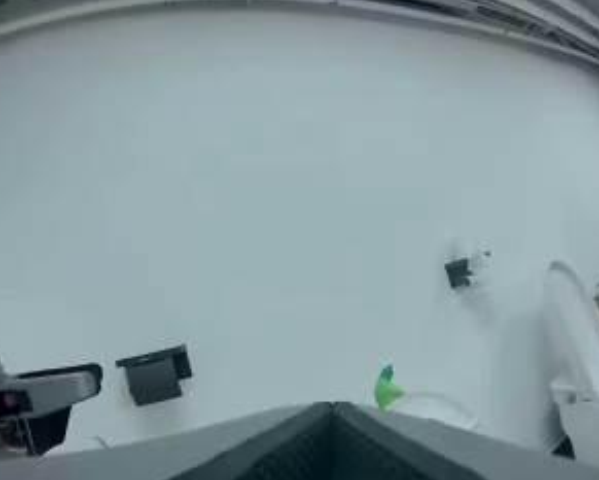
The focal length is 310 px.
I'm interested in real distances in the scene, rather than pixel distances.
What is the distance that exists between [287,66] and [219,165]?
0.569m

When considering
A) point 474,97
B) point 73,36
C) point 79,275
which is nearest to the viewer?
point 79,275

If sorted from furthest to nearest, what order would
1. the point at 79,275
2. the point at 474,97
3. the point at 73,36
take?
the point at 474,97 > the point at 73,36 > the point at 79,275

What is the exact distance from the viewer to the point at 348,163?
1174 millimetres

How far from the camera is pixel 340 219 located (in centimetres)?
110.0

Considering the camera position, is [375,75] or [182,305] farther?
[375,75]

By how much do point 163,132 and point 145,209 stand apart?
29.1 centimetres

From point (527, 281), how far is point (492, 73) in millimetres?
1360

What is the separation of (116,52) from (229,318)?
3.806ft

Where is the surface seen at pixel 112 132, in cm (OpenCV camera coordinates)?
(-67.1, -37.9, 100.8)

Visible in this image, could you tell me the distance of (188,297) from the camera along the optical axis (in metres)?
0.921

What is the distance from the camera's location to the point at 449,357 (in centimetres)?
103.9

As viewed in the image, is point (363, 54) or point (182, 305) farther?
point (363, 54)

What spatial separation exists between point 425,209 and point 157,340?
3.538 ft

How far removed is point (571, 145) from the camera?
167.7cm

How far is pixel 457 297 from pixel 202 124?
1.175m

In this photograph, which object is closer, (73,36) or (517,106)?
(73,36)

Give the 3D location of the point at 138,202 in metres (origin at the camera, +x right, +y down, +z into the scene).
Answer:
(-0.524, -0.121, 0.967)

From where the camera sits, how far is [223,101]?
113.3 centimetres

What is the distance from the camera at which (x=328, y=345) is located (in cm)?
96.4

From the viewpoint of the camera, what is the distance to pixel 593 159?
5.692ft

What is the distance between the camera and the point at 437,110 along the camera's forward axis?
1389mm

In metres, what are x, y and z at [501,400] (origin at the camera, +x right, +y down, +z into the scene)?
(0.819, 0.667, 1.032)
